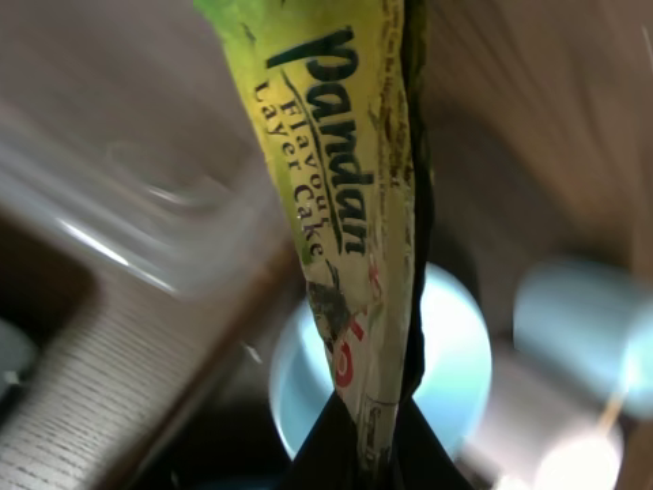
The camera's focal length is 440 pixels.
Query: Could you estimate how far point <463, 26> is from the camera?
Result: 25.9 cm
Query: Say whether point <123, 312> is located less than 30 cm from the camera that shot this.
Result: yes
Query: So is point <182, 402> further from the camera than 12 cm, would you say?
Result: yes
